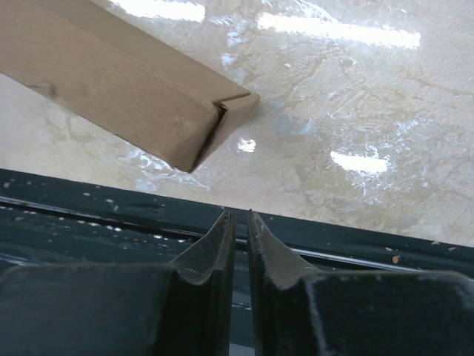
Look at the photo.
In the direction the gripper is pointing, how far off is the box at column 68, row 50 in centimetres? Use a full sentence.
=> The along-axis distance from the fingertips to the box at column 68, row 50 works out to 1.4 cm.
How much left-right adjustment before the fingers are lined up with the box at column 68, row 50 in centimetres? Use a full sentence.
=> The lateral offset of the box at column 68, row 50 from the gripper fingertips is 5.7 cm left.
